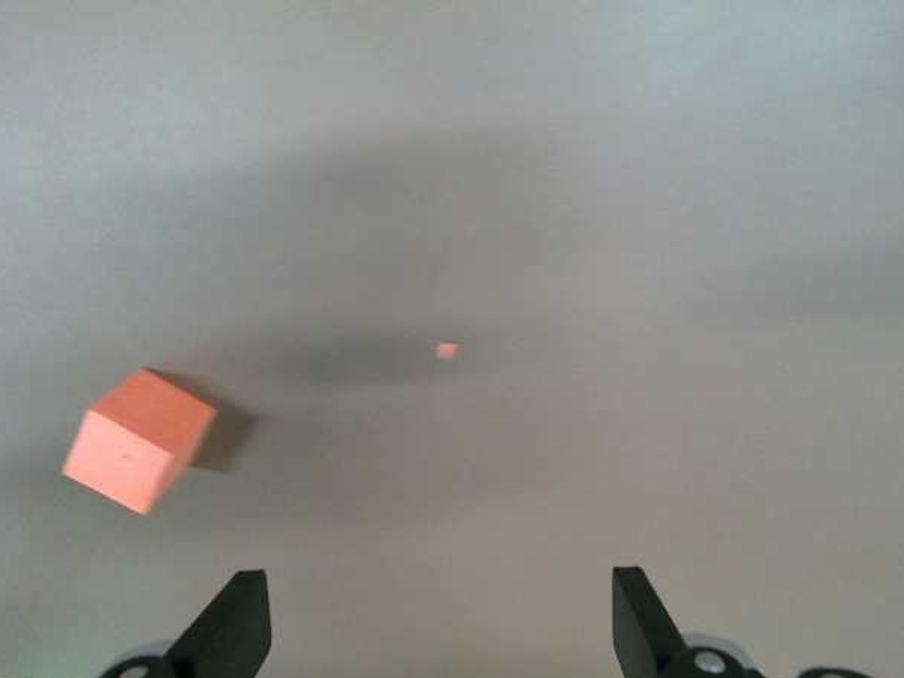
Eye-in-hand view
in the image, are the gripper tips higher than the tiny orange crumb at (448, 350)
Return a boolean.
False.
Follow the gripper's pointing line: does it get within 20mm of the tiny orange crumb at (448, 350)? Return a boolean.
False
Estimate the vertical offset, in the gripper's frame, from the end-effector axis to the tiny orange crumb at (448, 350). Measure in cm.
Up: 4cm.
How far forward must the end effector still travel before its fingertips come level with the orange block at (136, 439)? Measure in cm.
23cm.
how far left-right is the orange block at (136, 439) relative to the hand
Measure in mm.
Left: 218mm.
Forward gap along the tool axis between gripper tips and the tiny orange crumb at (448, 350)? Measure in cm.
24cm.
